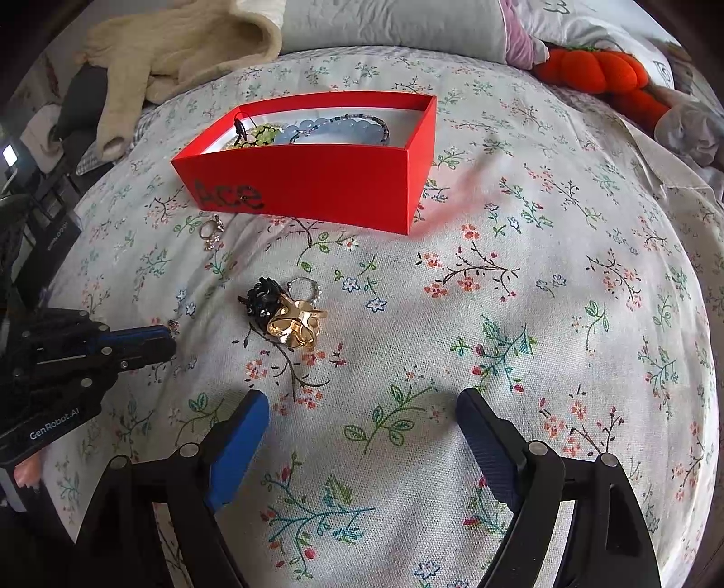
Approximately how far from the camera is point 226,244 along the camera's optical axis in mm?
175

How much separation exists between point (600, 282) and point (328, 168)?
0.585 ft

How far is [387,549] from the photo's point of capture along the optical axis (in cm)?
7.9

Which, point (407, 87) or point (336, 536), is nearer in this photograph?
point (336, 536)

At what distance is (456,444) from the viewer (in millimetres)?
100

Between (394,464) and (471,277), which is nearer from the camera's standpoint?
(394,464)

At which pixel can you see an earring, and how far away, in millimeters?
(210, 230), 184 millimeters

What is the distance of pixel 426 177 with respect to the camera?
17.9 centimetres

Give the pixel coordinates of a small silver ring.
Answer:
[300, 287]

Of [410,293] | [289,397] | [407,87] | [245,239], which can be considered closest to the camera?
[289,397]

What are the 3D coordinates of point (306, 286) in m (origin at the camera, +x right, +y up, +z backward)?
(-0.030, 0.017, -0.144)

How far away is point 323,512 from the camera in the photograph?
84mm

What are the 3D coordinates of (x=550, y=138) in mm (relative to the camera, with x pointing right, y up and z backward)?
(242, 232, -242)

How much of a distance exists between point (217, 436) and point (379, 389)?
0.223 feet

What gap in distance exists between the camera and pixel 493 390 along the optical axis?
114 millimetres

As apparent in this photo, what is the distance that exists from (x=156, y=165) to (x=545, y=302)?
17.49 inches

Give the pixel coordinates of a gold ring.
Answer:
(284,314)

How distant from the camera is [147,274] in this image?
0.169 m

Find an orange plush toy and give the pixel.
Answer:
(602, 76)

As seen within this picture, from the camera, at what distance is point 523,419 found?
0.105m

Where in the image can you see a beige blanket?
(180, 40)

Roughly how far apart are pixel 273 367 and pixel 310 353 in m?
0.018
